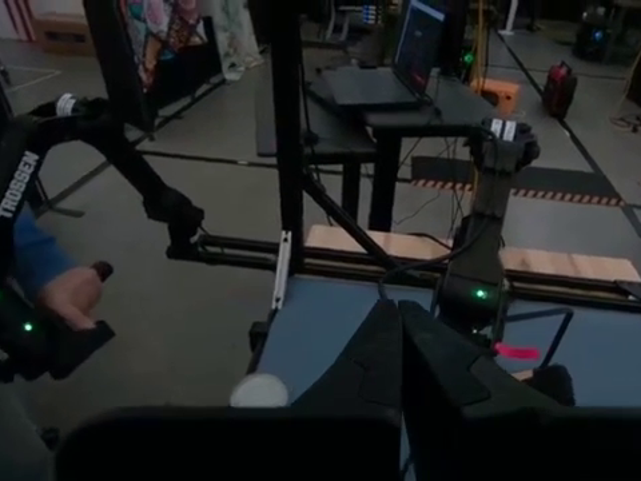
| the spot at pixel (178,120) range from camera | 382 centimeters |
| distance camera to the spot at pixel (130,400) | 165 centimeters |
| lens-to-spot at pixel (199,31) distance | 398 centimeters |
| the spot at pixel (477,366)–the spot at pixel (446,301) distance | 43 centimeters |
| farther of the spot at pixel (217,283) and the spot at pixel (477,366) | The spot at pixel (217,283) |
